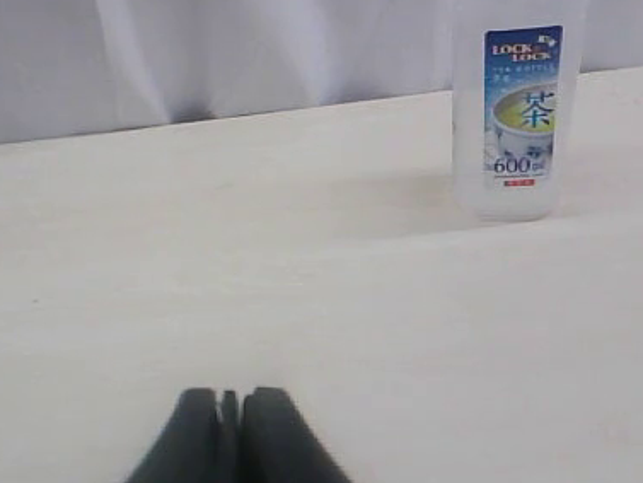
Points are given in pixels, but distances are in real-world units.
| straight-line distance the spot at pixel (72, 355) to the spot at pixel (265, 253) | 5.3 in |
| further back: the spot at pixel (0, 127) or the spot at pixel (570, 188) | the spot at pixel (0, 127) |
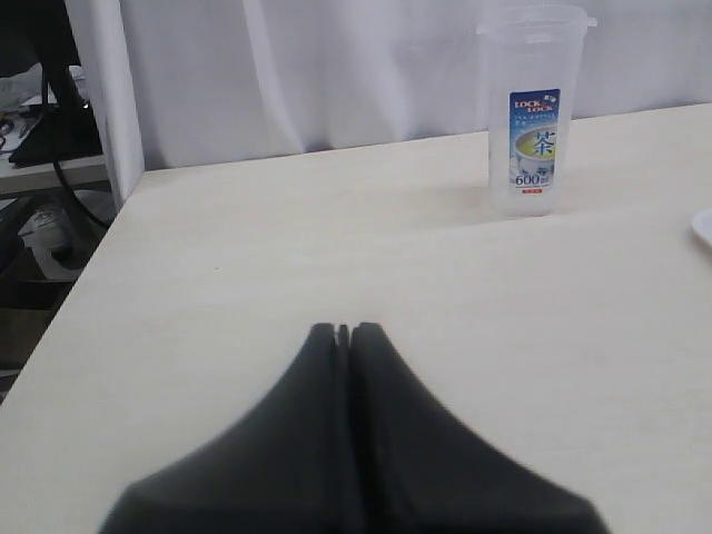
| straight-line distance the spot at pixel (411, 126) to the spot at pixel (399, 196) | 6.2 in |
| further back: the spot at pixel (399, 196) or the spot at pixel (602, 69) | the spot at pixel (602, 69) |
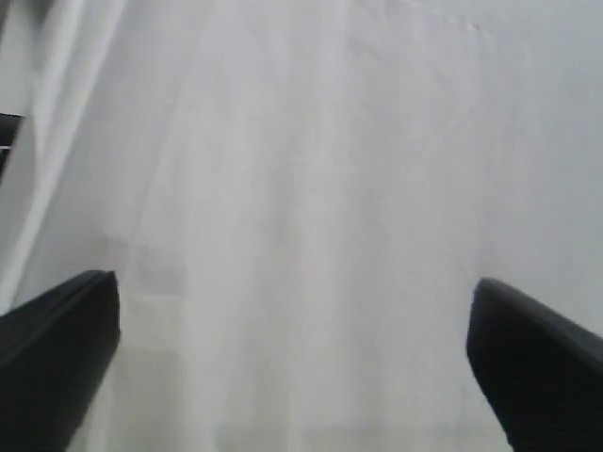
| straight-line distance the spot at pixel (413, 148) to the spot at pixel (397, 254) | 6.7 in |
